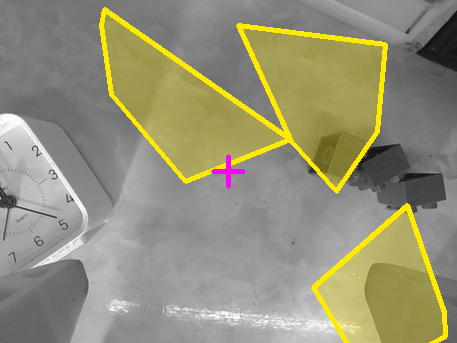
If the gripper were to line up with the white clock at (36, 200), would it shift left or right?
Left.

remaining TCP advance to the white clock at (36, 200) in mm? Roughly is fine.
76 millimeters in the pointing direction.

